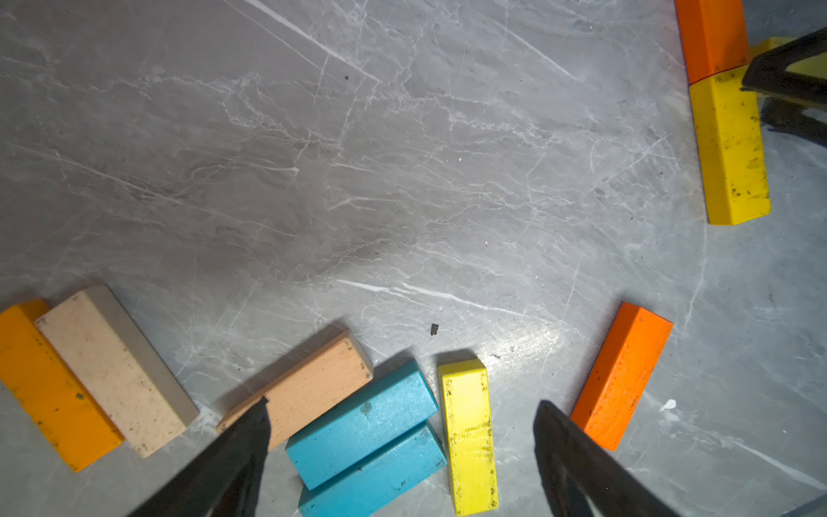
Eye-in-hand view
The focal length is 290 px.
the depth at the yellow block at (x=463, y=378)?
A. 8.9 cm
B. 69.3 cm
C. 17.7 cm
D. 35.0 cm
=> C
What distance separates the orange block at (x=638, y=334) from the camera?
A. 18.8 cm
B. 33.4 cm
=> A
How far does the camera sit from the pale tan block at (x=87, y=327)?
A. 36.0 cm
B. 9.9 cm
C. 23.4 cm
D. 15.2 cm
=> D
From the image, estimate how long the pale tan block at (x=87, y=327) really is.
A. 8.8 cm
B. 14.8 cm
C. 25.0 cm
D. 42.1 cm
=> A
